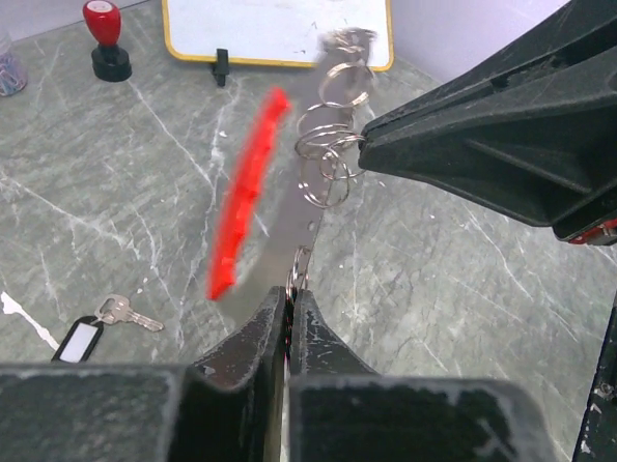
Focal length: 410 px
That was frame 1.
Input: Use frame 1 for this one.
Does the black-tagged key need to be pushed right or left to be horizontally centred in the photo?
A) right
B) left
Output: A
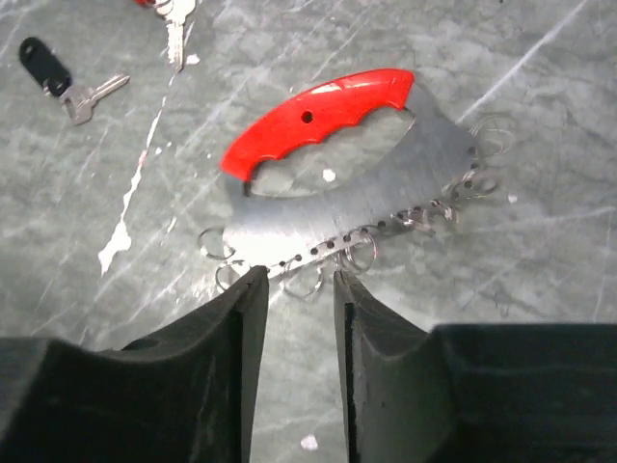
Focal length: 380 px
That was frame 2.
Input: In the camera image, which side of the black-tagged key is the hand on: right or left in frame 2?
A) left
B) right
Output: B
